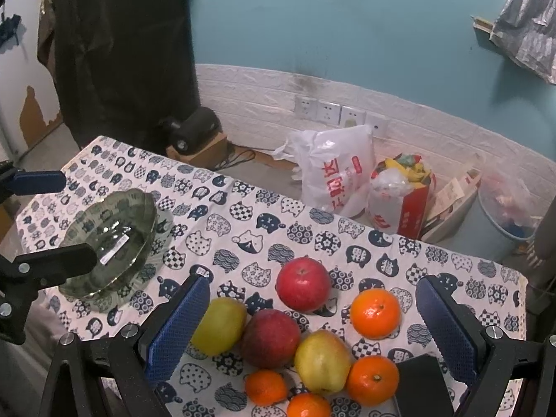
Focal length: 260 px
After rotating the frame by 180°, which direction from the yellow apple located at x=219, y=327, left or right, would you look to find the yellow-green pear located at x=323, y=362?

Left.

Nudging the red bag located at x=403, y=200 so it sits nearer the image's vertical centre line means moving it which way, left or right?

Left.

